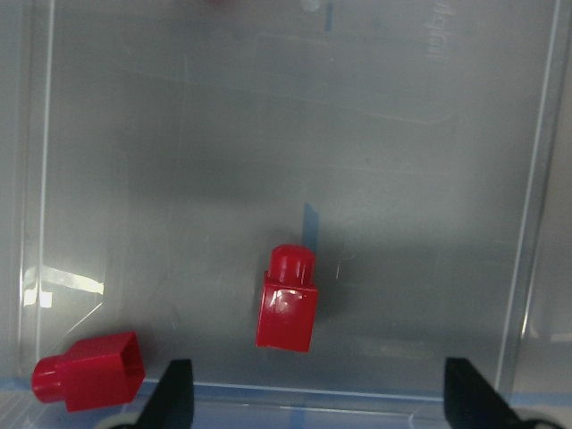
The spot at <18, 155> appears at a camera distance of 25 cm.
The distance between the camera and the spot at <304, 316> comes out to 24 cm.
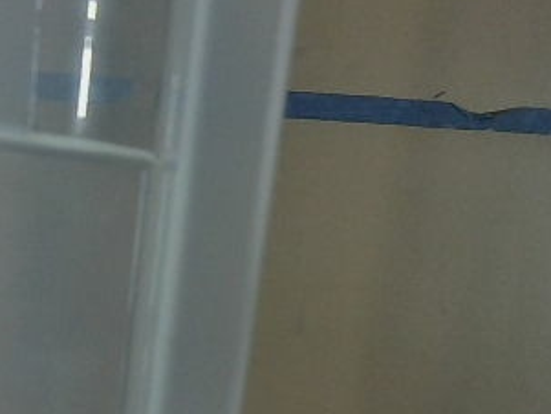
The spot at <205, 345> appears at a camera distance of 34 cm.
The distance between the camera and the spot at <167, 378> comes out to 34 cm.
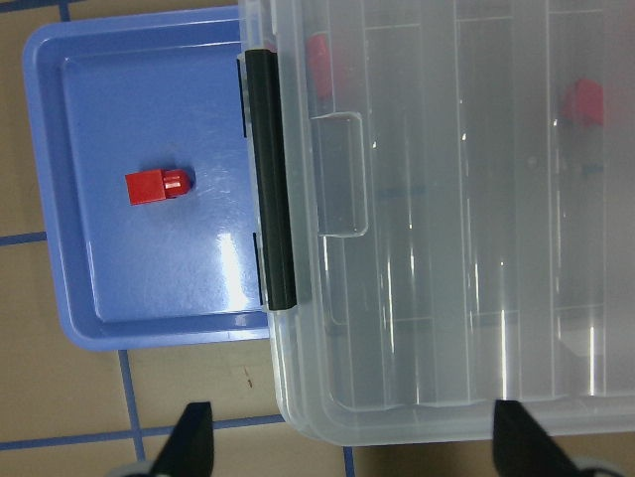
The spot at <130, 16> appears at a camera distance of 45 cm.
The distance between the camera and the spot at <291, 420> comes out to 34 cm.
